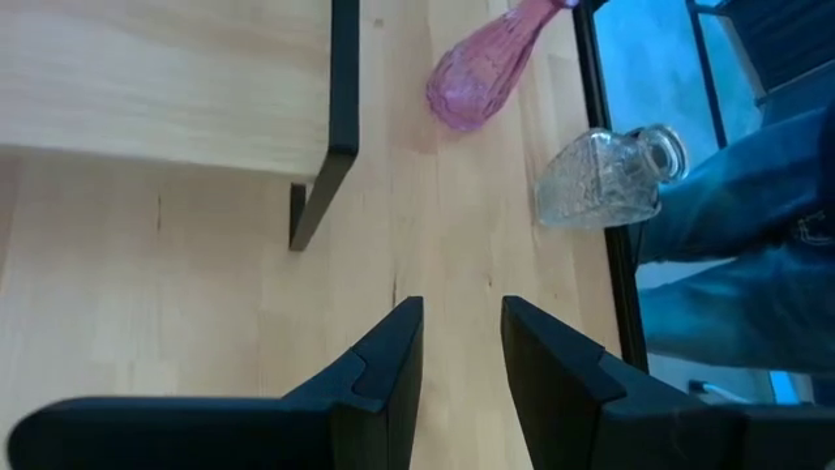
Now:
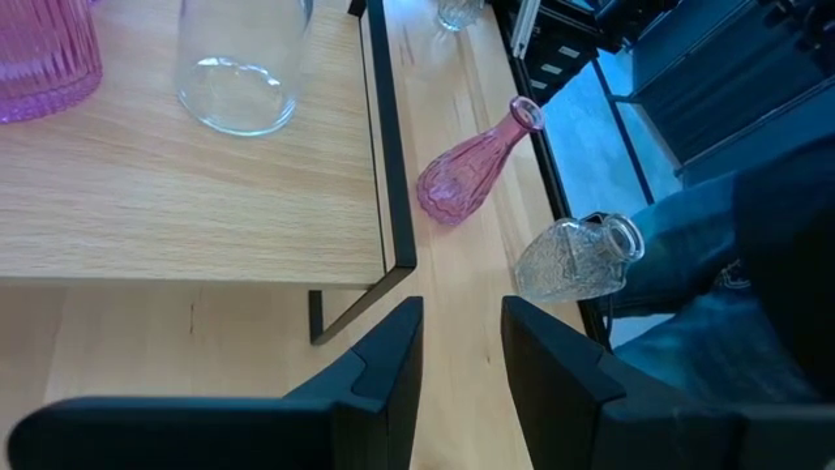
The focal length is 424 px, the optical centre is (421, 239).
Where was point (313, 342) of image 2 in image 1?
[291, 247]
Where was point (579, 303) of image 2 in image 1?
[606, 231]
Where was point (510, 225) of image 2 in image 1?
[536, 137]
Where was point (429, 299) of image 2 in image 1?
[429, 212]
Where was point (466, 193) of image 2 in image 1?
[482, 91]
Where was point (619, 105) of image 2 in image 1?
[701, 16]
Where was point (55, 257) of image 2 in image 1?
out of view
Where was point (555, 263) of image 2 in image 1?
[577, 181]
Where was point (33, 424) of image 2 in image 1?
on the gripper
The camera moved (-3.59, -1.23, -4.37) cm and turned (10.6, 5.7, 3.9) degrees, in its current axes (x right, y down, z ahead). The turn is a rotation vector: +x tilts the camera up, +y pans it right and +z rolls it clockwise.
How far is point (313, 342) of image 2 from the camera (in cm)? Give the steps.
In image 1: (291, 247)
Lens distortion: small
With the camera's turn undone = (291, 247) rotated by (-10.6, -5.7, -3.9) degrees = (243, 339)
Disparity in x = 243 - 313 = -70 px
Pixels from centre = 243 - 421 = -178 px
Depth = (focal length * move right - pixels from centre * move ahead) / disparity = (424 * (-3.59) - (-178) * (-4.37)) / (-70) = (-1522.16 - 777.86) / (-70) = -2300.02 / (-70) = 32.9 cm
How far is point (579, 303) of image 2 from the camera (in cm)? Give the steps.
In image 1: (606, 231)
Lens distortion: small
With the camera's turn undone = (606, 231) rotated by (-10.6, -5.7, -3.9) degrees = (561, 298)
Disparity in x = 561 - 579 = -18 px
Pixels from centre = 561 - 421 = 140 px
Depth = (focal length * move right - pixels from centre * move ahead) / disparity = (424 * (-3.59) - 140 * (-4.37)) / (-18) = (-1522.16 - (-611.8)) / (-18) = -910.36 / (-18) = 50.6 cm
